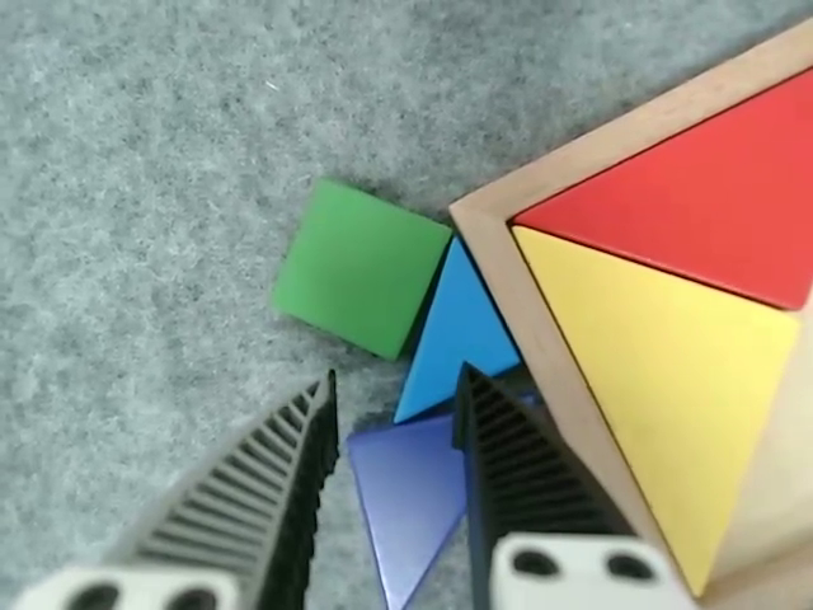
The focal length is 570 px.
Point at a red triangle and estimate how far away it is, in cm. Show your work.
Pixel: (686, 210)
Opposite edges: (661, 142), (737, 293)
Apparent size = √((737 − 661)² + (293 − 142)²) = 169 px
Physical size ≈ 4.0 cm
Depth = focal length × physical size ÷ apparent size = 570 × 4.0 ÷ 169 = 13.5 cm
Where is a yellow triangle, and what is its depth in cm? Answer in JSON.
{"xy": [661, 383], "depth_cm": 13.7}
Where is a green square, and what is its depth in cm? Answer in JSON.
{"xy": [358, 267], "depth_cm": 14.3}
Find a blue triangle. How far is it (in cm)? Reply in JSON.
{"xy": [460, 324], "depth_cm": 14.1}
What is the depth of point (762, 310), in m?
0.135
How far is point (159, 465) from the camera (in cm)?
15.6
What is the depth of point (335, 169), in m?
0.154
